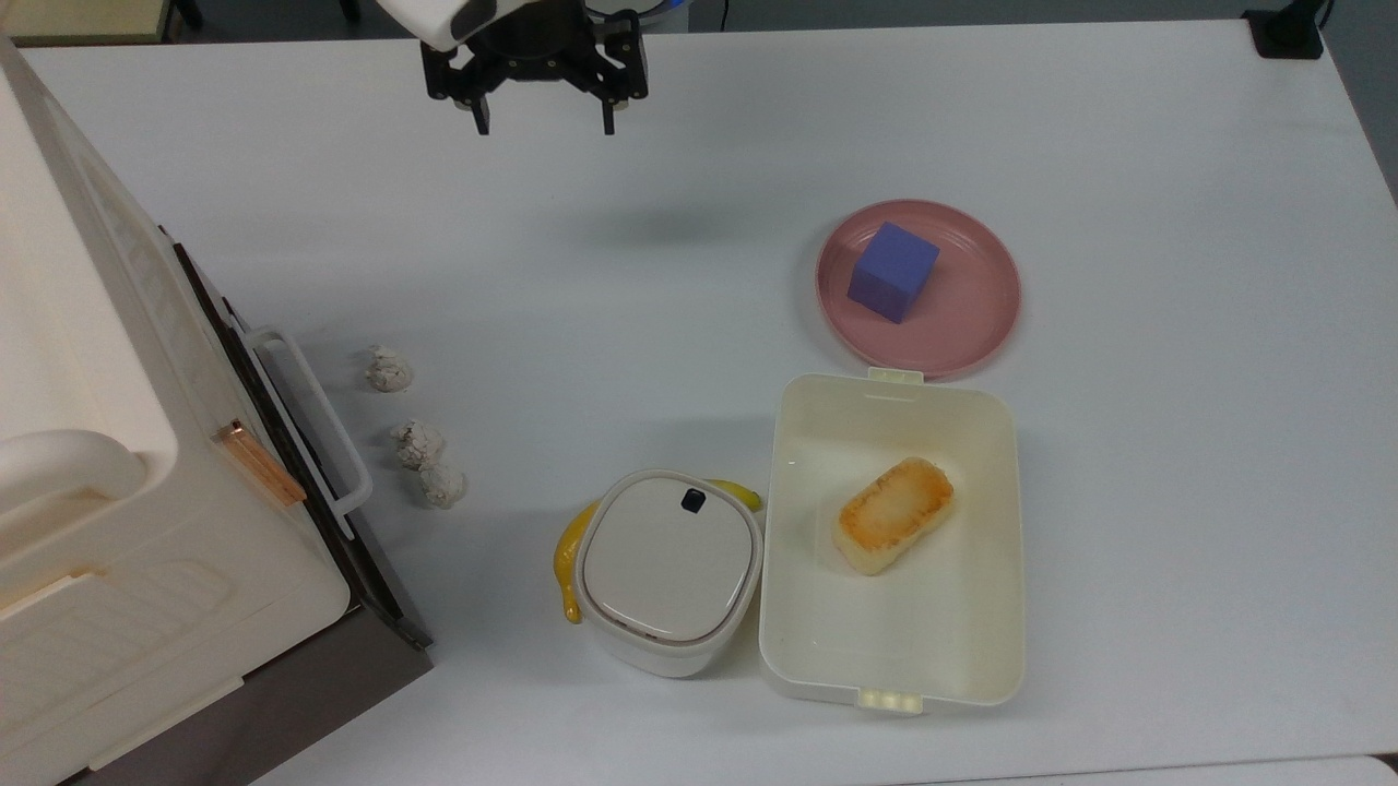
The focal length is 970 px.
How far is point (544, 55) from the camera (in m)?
0.613
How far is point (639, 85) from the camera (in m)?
0.678
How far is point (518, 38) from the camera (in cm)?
59.6
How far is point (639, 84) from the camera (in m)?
0.677
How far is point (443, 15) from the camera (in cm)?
52.6
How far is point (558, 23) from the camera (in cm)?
59.7
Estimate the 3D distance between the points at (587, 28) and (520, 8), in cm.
7.8
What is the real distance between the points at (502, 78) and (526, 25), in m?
0.079
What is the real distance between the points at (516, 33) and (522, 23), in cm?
0.9
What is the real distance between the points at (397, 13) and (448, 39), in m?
0.030
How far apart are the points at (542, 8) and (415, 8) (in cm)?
8.1
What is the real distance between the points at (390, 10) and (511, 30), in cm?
7.8
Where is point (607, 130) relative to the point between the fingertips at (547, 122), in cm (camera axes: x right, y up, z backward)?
4.6, -0.8, 0.8
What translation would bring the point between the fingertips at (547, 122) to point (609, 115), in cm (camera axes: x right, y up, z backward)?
4.9, -0.1, 2.5
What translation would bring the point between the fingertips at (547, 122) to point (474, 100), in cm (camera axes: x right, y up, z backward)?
-4.5, 0.3, 4.5
